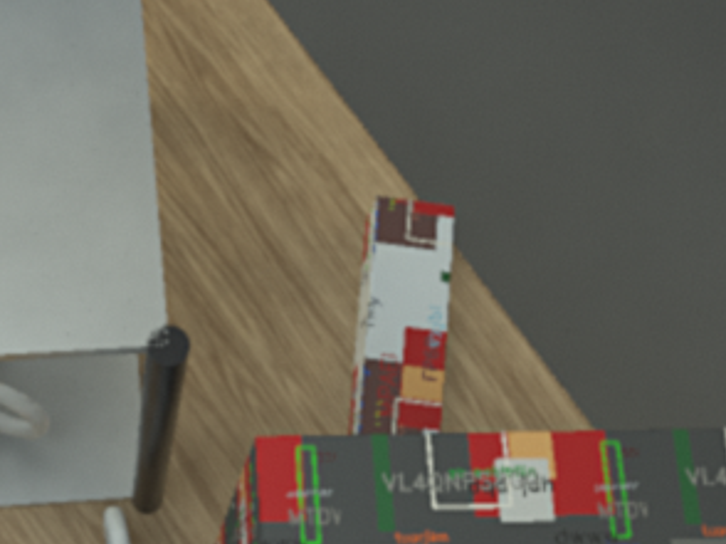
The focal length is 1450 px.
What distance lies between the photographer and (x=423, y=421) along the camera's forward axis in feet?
2.674

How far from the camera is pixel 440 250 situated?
85.7 cm

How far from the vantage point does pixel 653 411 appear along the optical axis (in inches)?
69.96

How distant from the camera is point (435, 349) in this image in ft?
2.733

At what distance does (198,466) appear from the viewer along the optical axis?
823mm

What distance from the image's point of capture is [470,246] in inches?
71.67

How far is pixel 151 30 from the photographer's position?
926 mm

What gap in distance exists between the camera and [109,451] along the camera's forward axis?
31.84 inches
